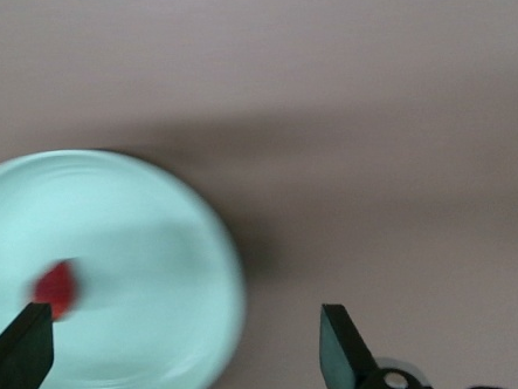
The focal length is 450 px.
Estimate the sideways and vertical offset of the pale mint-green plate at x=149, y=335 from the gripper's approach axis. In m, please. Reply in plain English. To center the pale mint-green plate at x=149, y=335 on the tool axis, the gripper moves 0.037 meters to the left and 0.085 meters down.
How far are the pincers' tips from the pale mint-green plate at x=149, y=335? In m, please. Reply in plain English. The pale mint-green plate at x=149, y=335 sits 0.171 meters from the gripper's fingertips.
